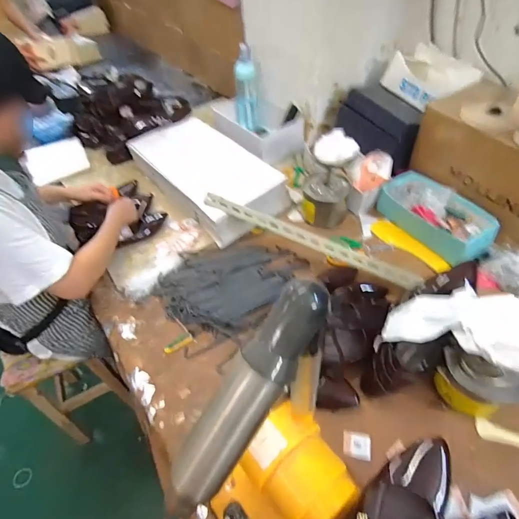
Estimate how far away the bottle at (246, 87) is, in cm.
133.0
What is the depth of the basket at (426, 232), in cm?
98.4
